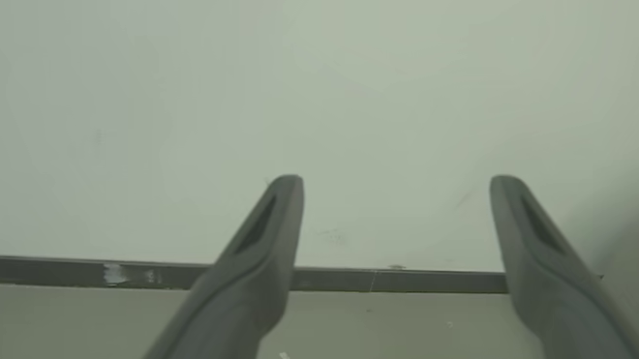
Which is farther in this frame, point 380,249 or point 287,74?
point 380,249

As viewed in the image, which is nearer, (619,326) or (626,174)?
(619,326)

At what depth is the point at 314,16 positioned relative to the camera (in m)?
0.501

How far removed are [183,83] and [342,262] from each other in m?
0.352

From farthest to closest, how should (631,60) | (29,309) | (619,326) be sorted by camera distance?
(29,309), (631,60), (619,326)

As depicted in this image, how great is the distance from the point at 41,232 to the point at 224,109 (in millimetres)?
310

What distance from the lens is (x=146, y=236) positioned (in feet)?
2.284

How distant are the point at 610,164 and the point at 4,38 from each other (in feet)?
2.475

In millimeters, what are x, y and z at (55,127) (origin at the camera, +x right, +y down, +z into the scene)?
(-297, -62, 587)

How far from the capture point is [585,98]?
0.558 metres

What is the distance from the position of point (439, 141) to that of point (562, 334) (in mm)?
551

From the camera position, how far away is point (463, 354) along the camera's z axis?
2.197 ft

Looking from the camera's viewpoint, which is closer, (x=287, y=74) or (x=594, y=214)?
(x=287, y=74)

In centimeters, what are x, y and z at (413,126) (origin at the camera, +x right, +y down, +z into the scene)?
(11.8, -6.7, 58.7)

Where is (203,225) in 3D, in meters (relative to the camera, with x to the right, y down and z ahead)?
(-0.153, 0.060, 0.688)

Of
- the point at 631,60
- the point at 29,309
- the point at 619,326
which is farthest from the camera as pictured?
the point at 29,309

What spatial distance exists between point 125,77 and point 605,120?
59.3 cm

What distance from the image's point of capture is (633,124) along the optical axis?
22.89 inches

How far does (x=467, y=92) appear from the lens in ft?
1.823

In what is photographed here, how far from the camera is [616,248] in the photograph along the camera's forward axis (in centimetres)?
73.3

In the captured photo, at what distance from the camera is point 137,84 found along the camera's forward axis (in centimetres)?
55.3

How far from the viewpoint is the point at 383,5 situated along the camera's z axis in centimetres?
49.1

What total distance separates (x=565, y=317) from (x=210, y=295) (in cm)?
5.6
